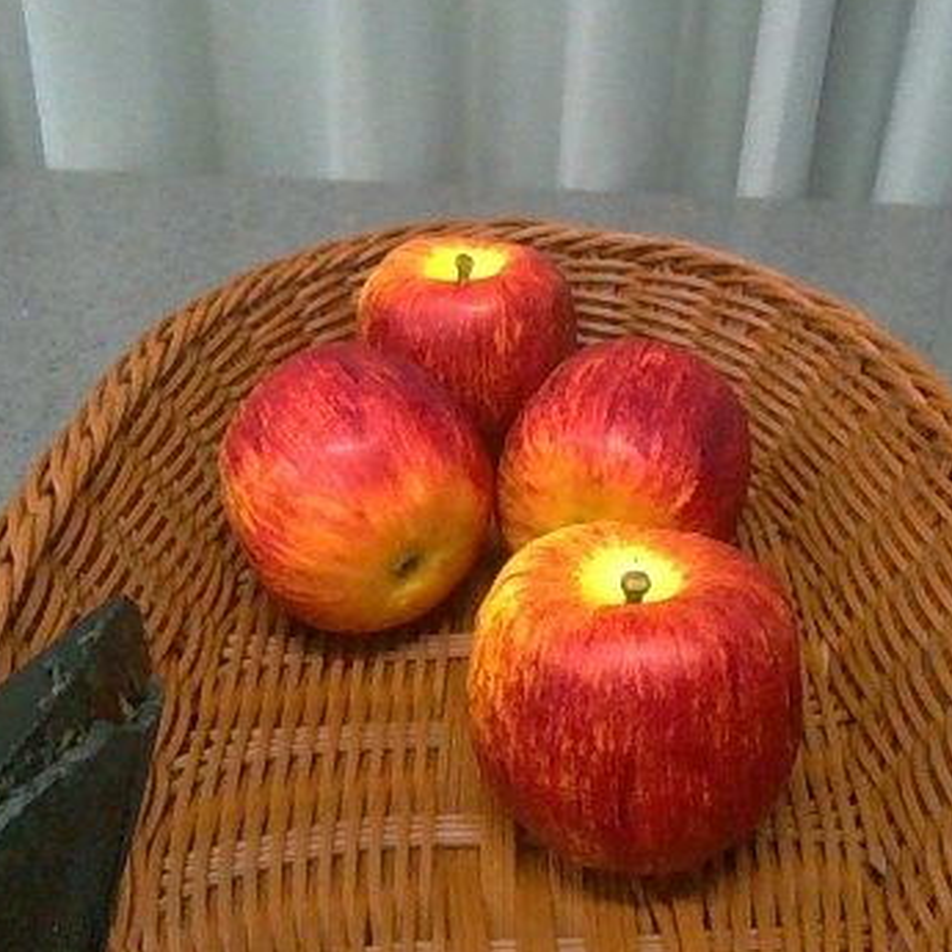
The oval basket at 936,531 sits 20.4cm from the gripper's fingertips.
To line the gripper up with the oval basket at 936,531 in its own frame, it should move 10.2cm to the right and 10.5cm down.
